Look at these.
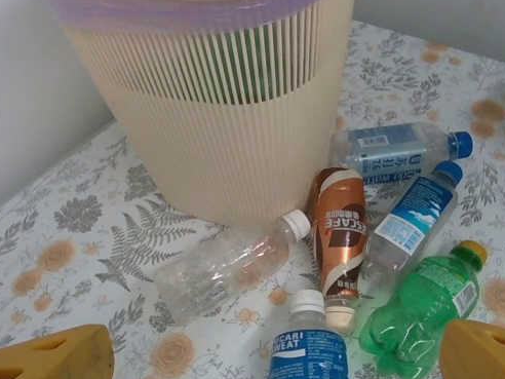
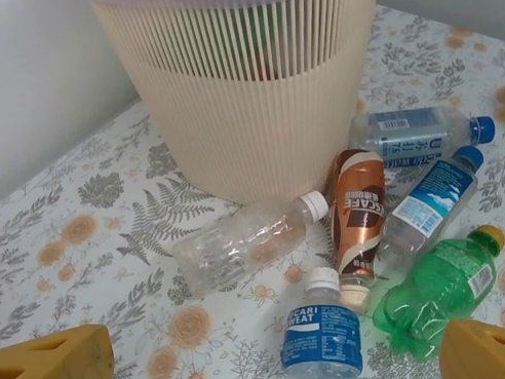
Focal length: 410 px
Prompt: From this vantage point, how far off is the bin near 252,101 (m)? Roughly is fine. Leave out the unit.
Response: 0.32

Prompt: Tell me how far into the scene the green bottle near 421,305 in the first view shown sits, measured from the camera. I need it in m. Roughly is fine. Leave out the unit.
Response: 0.33

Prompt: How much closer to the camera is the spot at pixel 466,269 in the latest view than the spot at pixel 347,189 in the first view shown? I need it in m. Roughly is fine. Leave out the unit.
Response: 0.08

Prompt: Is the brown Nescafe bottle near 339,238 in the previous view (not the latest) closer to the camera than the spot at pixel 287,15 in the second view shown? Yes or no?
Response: no

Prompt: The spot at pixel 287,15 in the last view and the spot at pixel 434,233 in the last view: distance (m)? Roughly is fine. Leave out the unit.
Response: 0.24

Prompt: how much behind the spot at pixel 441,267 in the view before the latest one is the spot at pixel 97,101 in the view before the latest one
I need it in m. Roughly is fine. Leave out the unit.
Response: 0.28

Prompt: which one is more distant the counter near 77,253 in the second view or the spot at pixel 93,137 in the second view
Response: spot at pixel 93,137 in the second view

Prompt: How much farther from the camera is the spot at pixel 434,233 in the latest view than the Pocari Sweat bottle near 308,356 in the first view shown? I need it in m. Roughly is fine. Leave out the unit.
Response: 0.06

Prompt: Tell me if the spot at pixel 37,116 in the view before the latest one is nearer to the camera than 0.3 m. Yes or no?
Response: no

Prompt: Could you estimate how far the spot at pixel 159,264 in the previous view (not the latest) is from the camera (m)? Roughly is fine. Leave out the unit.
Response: 0.45

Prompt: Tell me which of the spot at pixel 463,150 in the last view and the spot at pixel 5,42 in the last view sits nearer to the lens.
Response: spot at pixel 463,150 in the last view

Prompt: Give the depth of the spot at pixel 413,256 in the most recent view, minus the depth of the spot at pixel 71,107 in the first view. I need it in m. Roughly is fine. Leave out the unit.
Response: -0.24

